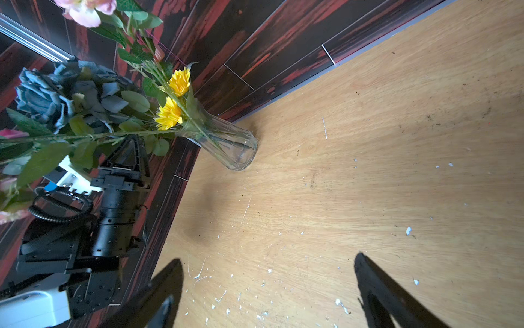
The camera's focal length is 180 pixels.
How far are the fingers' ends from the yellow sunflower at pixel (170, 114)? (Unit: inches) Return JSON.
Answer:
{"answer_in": 14.4}
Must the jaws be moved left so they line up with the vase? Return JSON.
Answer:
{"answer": true}
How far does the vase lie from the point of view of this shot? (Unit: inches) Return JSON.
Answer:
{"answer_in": 17.4}
